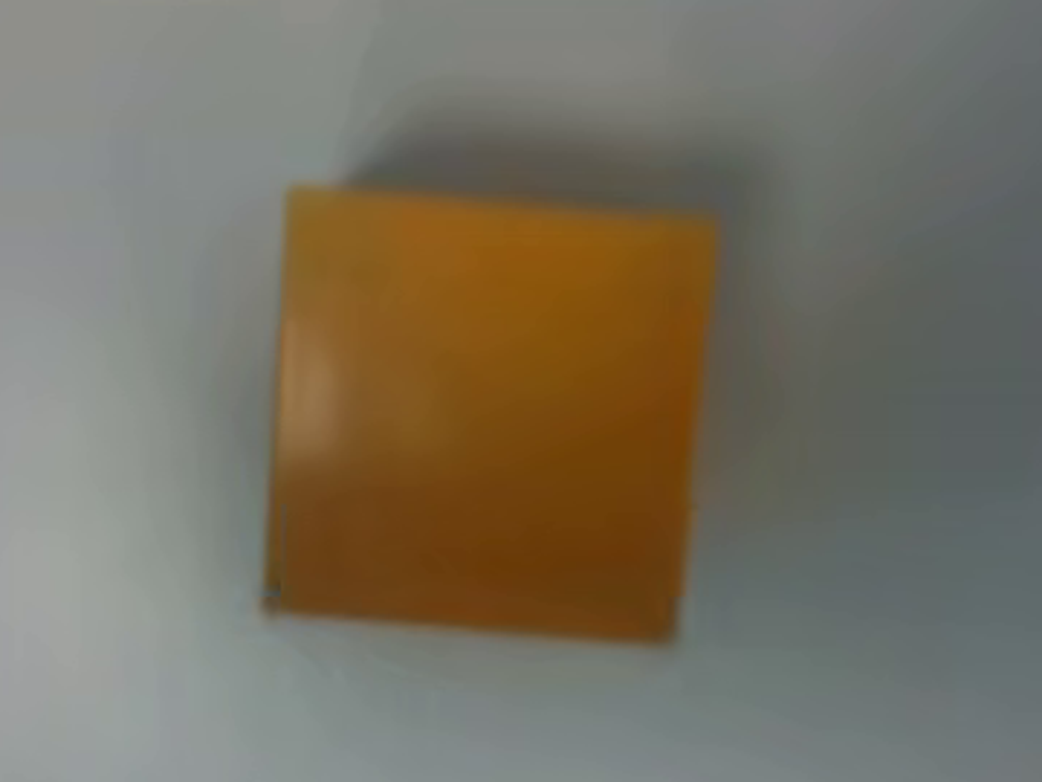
### need width of the orange cube at (490, 409)
3.8 cm

### Looking at this photo, what's the depth of the orange cube at (490, 409)?
15.9 cm

